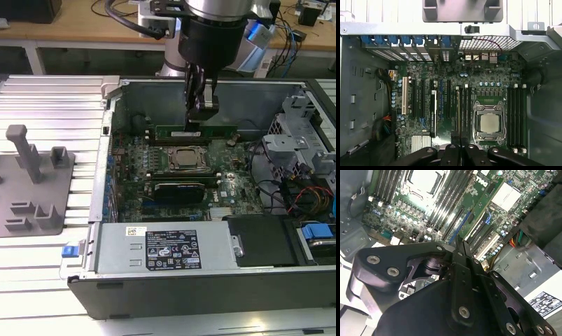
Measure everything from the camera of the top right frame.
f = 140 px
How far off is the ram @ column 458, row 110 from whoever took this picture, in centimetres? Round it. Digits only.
32
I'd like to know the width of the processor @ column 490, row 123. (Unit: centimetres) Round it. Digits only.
4
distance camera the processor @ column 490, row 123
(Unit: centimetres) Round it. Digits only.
32
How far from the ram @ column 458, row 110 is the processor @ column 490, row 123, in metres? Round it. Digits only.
0.08
